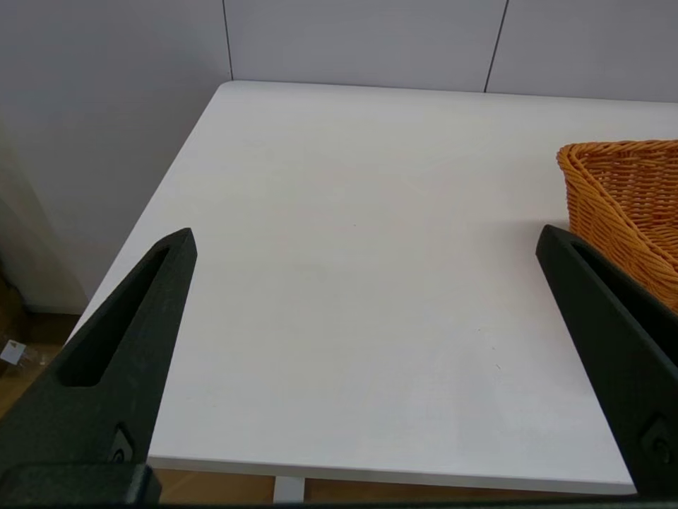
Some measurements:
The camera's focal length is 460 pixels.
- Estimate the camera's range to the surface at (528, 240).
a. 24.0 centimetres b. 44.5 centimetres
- b
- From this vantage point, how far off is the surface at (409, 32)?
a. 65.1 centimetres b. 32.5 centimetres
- a
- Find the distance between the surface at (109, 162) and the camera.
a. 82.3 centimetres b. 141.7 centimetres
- a
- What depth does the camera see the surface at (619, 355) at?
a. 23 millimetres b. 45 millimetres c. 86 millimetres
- c
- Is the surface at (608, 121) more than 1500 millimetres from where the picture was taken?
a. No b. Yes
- a
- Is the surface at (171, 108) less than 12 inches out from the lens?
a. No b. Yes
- a
